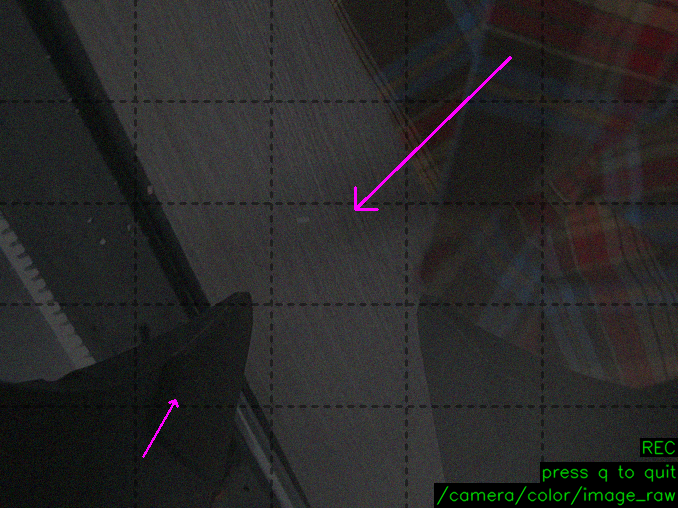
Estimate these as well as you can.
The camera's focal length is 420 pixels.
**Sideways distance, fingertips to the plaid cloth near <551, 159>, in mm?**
96 mm right.

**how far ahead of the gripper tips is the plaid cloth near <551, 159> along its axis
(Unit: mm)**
67 mm.

